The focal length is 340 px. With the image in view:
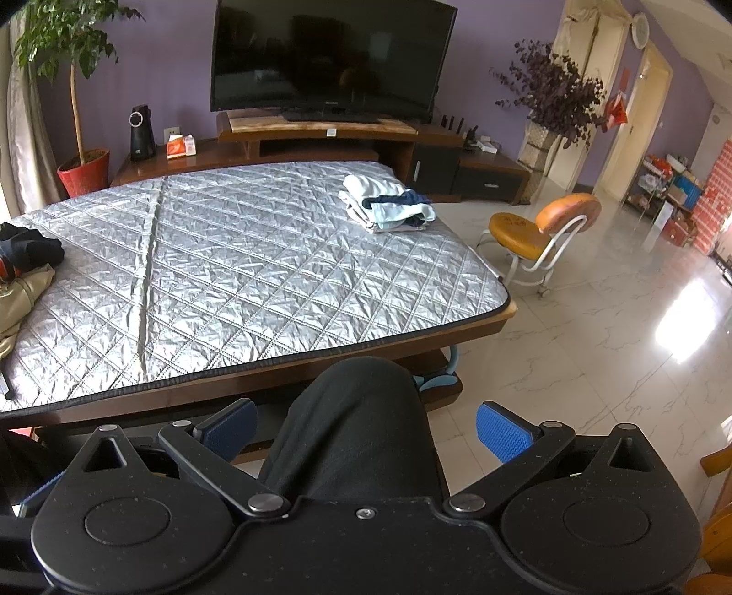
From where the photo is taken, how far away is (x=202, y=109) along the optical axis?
4.255 feet

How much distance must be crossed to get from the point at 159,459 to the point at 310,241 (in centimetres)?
57.8

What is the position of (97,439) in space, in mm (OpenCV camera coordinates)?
(-73, 32, 67)

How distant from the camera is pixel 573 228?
3.252 feet

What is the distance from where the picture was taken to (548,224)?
927 millimetres

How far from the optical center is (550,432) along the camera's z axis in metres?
0.083

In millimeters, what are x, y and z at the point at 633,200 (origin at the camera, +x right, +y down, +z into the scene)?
(3262, -1483, 3081)

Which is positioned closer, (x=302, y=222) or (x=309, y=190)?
(x=302, y=222)

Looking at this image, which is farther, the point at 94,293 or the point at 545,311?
the point at 545,311

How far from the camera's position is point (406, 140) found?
141.0 cm

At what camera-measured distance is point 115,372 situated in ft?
1.173

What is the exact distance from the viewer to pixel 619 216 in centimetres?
269.7

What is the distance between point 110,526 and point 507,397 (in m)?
1.042

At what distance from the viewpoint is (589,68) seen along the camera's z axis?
6.259 ft

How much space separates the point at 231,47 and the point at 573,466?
4.985 feet

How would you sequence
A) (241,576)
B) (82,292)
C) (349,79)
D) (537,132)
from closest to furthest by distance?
(241,576) < (82,292) < (349,79) < (537,132)

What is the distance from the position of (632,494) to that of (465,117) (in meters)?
2.263

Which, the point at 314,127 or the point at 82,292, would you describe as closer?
the point at 82,292

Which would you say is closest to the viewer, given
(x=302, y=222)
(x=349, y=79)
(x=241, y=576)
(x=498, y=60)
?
(x=241, y=576)

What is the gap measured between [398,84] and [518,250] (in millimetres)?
968

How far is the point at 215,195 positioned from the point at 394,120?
1145 millimetres

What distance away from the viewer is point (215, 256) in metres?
0.552

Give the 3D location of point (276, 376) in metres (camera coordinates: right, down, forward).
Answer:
(-0.123, 0.074, 0.444)
